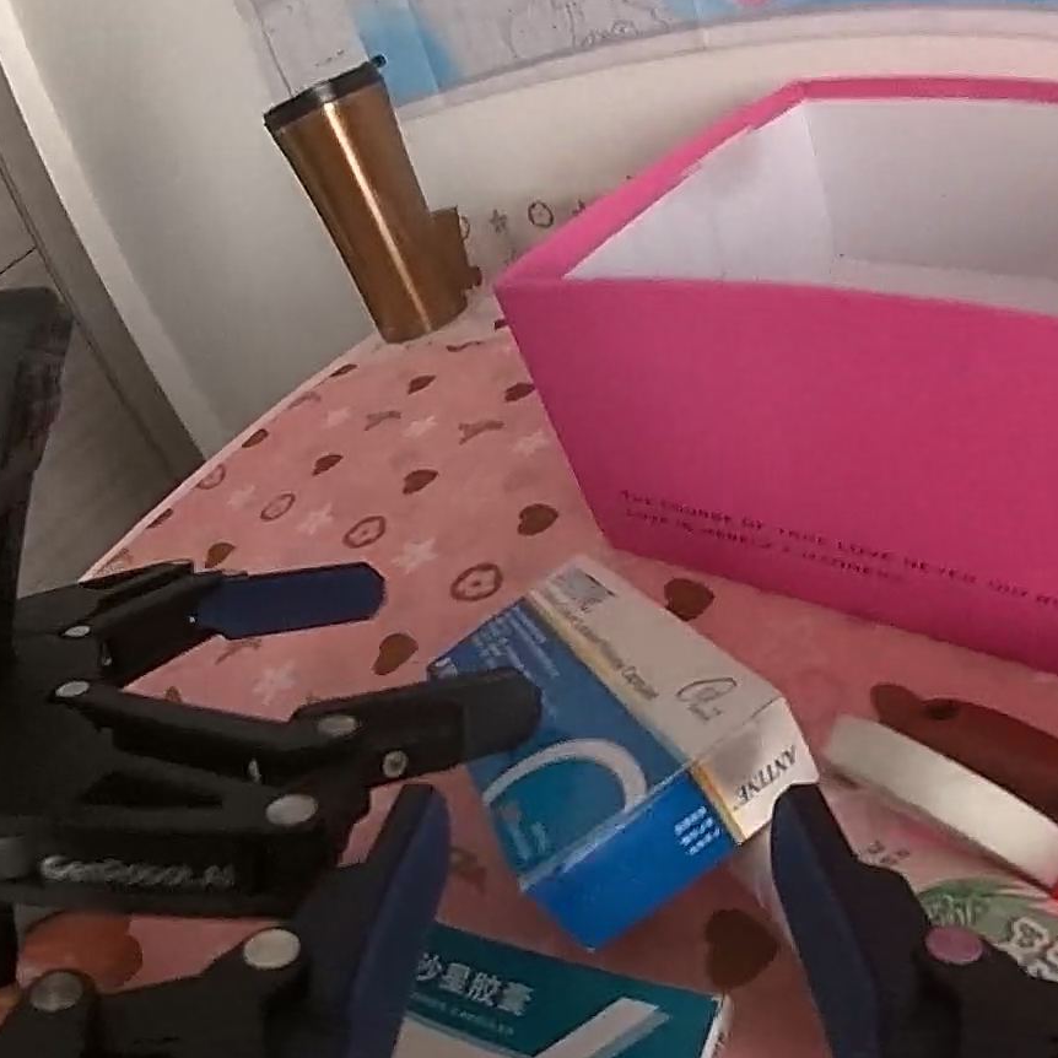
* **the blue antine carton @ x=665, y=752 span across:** 6 cm
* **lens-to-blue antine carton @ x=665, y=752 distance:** 14 cm
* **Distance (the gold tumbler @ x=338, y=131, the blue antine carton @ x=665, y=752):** 44 cm
